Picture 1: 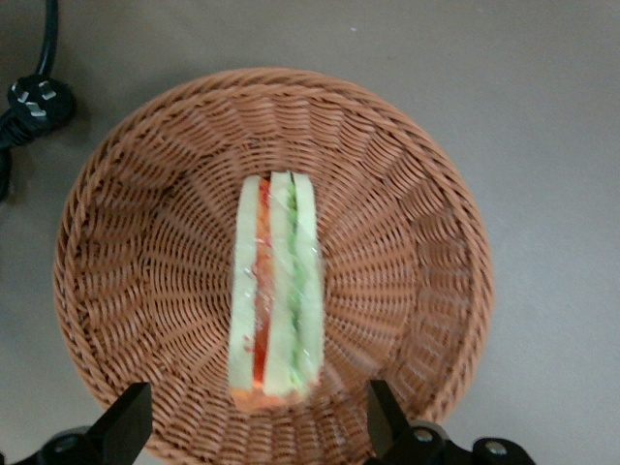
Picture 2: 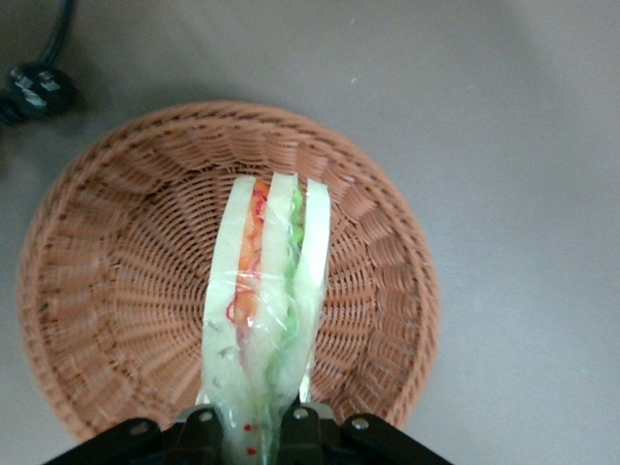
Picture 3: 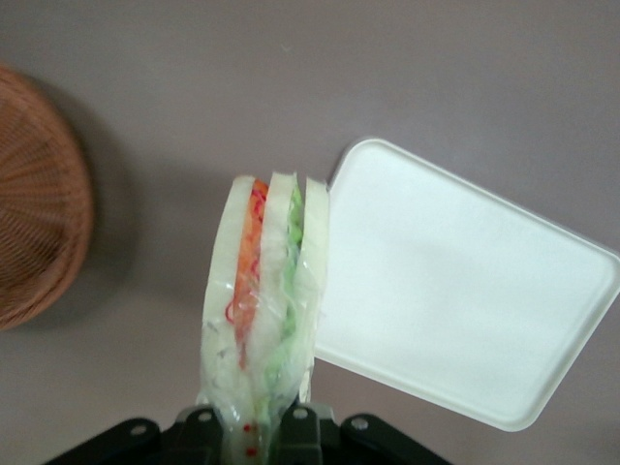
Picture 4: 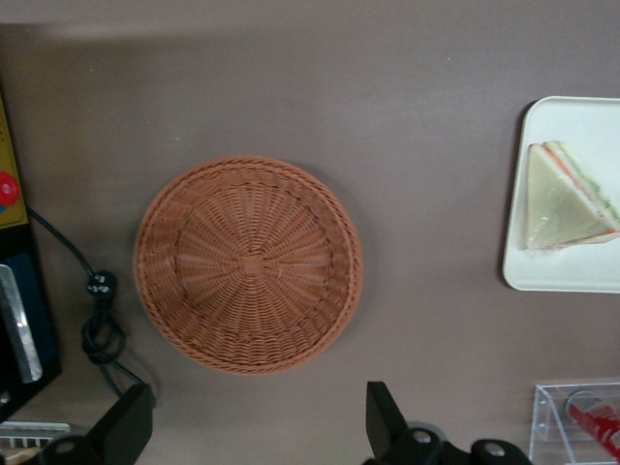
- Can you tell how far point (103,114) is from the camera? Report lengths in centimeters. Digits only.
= 49.4
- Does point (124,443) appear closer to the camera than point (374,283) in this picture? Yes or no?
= Yes.
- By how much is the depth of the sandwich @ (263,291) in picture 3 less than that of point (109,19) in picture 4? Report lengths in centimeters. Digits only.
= 33.7
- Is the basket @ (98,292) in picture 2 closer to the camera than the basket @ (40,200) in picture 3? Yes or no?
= Yes.
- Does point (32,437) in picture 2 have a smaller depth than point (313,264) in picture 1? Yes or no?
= No.
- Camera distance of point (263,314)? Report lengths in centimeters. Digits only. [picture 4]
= 53.4
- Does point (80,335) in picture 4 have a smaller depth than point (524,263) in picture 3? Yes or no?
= No.
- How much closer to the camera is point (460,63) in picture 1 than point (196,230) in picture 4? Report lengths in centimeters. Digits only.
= 24.1
